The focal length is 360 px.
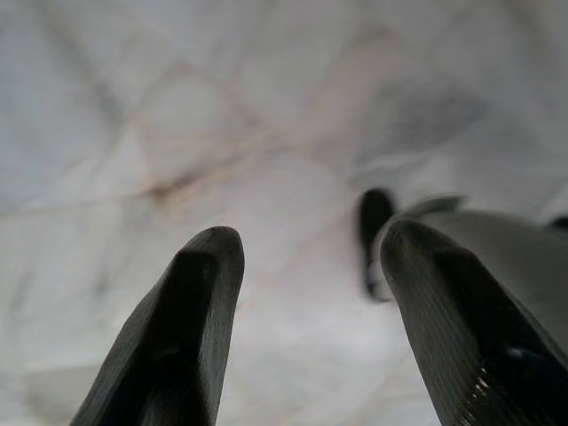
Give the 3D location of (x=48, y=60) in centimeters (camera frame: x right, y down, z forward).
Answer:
(-51.9, -33.8, 76.8)

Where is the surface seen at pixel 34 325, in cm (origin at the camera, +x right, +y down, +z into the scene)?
(-56.1, 23.9, 79.0)

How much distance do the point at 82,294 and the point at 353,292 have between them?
57.2 cm

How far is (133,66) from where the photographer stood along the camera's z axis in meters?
0.741

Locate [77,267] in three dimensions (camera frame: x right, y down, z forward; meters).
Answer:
(-0.449, 0.108, 0.764)

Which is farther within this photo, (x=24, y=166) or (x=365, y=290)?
(x=24, y=166)

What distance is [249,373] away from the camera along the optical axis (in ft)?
2.280

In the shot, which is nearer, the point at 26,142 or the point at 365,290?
the point at 365,290

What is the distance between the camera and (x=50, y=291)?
779 millimetres

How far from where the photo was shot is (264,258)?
0.668 metres

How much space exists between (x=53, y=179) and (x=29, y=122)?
13.8 cm

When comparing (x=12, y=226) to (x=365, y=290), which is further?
(x=12, y=226)

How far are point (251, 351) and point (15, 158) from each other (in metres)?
0.659

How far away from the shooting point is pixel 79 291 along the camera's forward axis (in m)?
0.767

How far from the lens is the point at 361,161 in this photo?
64.3 cm

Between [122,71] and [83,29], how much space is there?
0.132m

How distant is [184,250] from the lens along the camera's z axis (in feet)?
0.272

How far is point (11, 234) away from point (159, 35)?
0.539 metres

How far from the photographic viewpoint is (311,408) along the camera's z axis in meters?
0.687

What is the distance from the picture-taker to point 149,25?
73.9cm

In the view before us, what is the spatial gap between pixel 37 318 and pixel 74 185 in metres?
0.308
